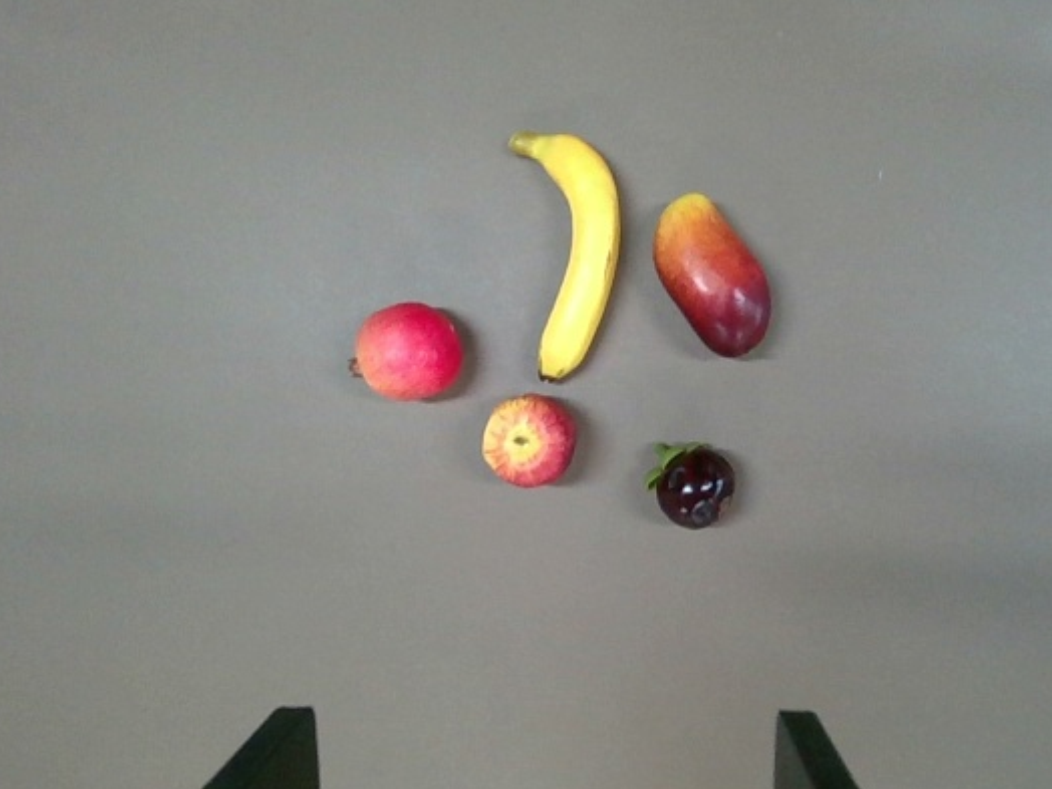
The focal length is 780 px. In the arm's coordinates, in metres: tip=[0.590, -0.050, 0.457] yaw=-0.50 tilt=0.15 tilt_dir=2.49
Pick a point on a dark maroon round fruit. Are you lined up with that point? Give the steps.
Dark maroon round fruit: pixel (693, 478)
Spot straight below the gripper: (663, 502)
Error right in the picture ≈ 0.022 m
Error up in the picture ≈ 0.016 m
Picture right, in the arm's axes = (cos(yaw), sin(yaw)) = (cos(-0.50), sin(-0.50)) = (0.878, -0.479)
Picture up, in the arm's axes = (-sin(yaw), cos(yaw)) = (0.479, 0.878)
Move = error right × picture right + error up × picture up = 0.022 × (0.878, -0.479) + 0.016 × (0.479, 0.878) = (0.027, 0.004) m
Goal = tip + move = (0.590, -0.050) + (0.027, 0.004) = (0.617, -0.046) m
Length of the move = √(0.027² + 0.004²) = 0.027 m
Lined up (within 0.02 m)? 0.027 ≥ 0.02, so no
